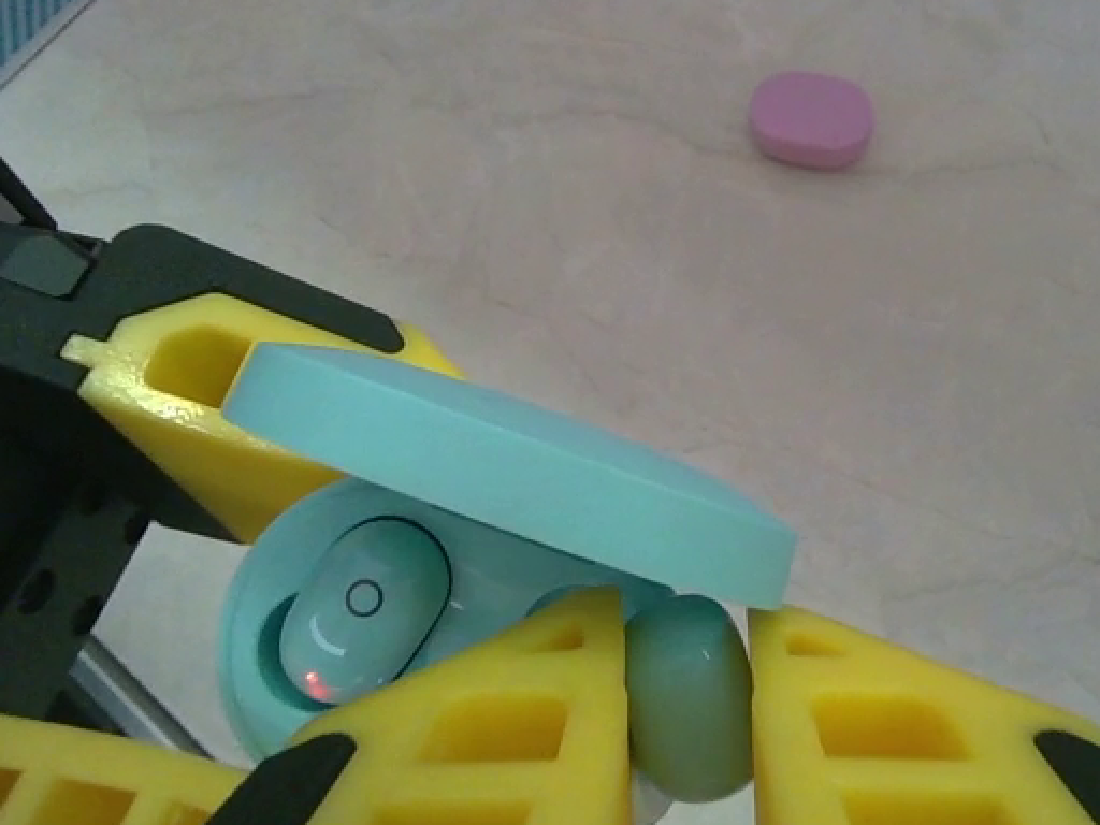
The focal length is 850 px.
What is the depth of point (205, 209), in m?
0.448
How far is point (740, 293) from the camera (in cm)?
39.9
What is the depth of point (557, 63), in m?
0.456
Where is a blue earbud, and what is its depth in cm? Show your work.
Location: (370, 604)
Edge pixels: (312, 576), (416, 648)
Size in the image = sqrt((416 - 312)^2 + (648 - 576)^2) = 126 px
Actual size: about 1.5 cm
Depth = focal length * actual size / size in the image = 850 * 1.5 / 126 = 10.1 cm
